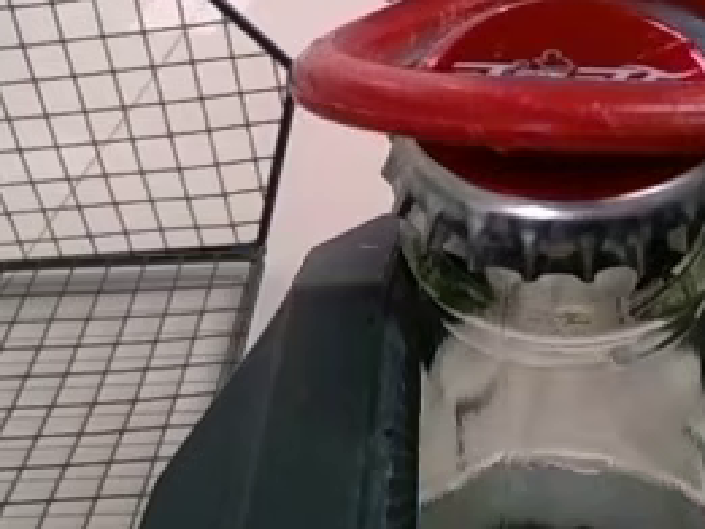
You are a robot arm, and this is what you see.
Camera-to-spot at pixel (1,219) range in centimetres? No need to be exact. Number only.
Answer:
42
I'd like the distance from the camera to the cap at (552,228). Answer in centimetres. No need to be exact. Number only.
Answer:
7
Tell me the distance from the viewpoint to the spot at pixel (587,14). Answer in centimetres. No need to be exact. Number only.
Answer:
8
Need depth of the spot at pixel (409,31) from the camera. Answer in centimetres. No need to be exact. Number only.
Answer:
8
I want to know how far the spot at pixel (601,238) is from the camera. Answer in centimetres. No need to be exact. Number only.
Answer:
7
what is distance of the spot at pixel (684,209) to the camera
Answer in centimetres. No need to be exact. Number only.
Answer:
7
